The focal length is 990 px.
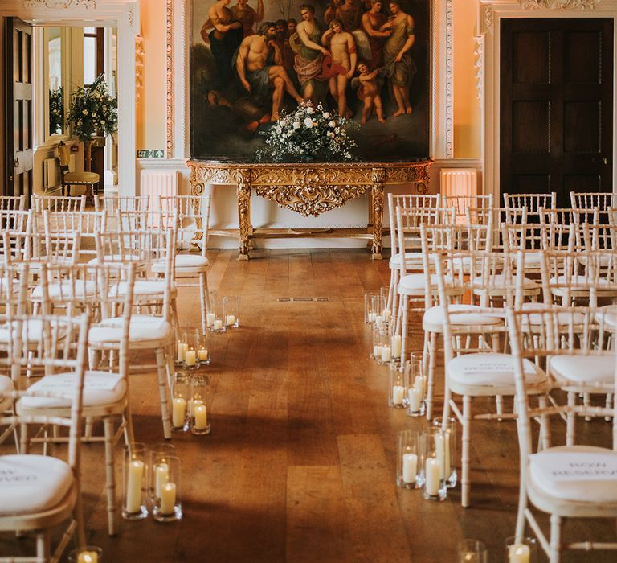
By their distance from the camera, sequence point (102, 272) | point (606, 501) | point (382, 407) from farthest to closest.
point (382, 407), point (102, 272), point (606, 501)

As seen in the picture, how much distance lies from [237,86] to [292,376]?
6889 millimetres

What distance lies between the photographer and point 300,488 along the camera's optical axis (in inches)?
168

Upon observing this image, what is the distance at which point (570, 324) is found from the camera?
3.65 m

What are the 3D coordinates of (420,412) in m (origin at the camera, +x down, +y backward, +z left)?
(0.70, -5.35, -0.60)

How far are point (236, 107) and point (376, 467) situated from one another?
8552mm

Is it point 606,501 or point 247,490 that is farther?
point 247,490

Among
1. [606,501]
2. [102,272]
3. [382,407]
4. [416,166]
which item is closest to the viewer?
[606,501]

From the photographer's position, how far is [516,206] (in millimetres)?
13117

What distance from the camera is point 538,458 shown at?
124 inches

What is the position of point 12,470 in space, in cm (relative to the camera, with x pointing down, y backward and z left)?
(57, -301, 90)

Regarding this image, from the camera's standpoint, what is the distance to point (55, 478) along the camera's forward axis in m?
2.97

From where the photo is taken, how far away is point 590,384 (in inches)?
134

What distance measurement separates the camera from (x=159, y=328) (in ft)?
16.0

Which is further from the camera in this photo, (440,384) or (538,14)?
(538,14)

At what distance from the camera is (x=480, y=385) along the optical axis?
3.98 meters

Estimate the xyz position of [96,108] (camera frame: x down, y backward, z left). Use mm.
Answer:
(-3375, -19453, 4162)

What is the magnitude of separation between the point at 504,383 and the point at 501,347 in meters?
3.45

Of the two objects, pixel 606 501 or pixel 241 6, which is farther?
pixel 241 6

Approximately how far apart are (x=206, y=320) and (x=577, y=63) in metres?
7.07

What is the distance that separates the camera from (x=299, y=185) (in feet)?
39.0

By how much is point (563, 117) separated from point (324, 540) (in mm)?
9799

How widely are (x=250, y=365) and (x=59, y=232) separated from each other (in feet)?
4.92
